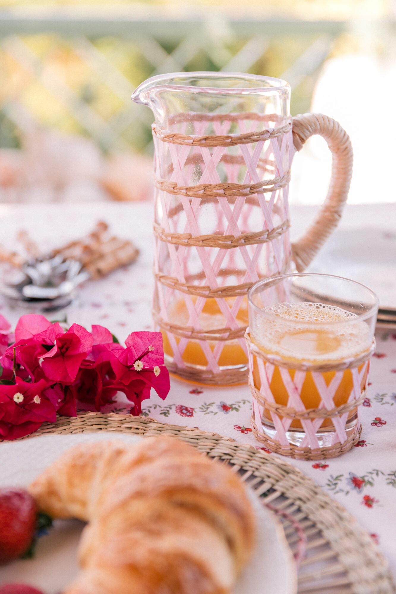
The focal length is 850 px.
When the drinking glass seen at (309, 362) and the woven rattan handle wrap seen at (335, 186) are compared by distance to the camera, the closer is the drinking glass.
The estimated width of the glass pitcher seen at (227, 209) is 0.132m.
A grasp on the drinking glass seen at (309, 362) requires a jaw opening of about 0.078m.
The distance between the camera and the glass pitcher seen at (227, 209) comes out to 0.592m.
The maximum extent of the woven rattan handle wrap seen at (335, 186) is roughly 0.119m.
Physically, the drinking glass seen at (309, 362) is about 0.119m in length.
